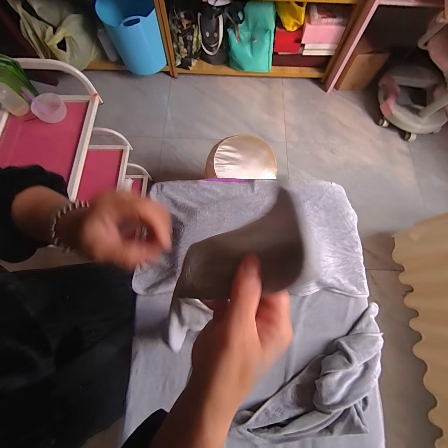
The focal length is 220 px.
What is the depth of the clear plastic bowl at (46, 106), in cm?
79.2
